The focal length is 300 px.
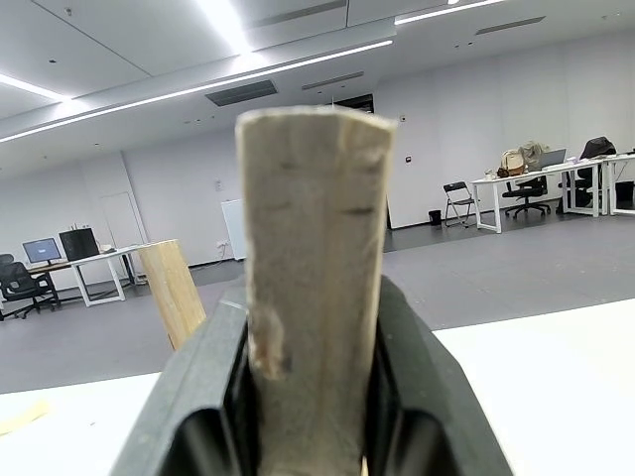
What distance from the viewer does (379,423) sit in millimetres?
60

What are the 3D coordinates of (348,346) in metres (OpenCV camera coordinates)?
(0.007, 0.018, 0.061)

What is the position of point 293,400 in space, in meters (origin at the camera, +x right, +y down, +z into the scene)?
(-0.005, 0.030, 0.063)

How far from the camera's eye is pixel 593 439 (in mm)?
236

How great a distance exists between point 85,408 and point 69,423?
0.106 ft

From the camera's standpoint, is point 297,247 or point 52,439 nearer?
point 297,247

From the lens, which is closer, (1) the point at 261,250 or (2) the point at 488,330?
(1) the point at 261,250

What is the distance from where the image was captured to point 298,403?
0.063 m

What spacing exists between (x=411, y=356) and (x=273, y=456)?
37 mm

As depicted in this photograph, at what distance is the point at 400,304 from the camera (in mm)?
72

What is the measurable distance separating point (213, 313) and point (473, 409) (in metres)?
0.056

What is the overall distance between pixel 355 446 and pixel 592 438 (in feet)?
0.965

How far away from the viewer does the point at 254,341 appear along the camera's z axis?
62 mm

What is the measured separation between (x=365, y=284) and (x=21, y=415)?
60.7 cm

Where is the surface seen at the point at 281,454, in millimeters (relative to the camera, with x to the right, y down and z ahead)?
(-7, 43, 66)

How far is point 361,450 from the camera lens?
66mm

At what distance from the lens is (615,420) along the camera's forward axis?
0.808ft

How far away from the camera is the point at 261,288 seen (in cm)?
6.0

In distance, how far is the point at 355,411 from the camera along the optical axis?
0.063 meters
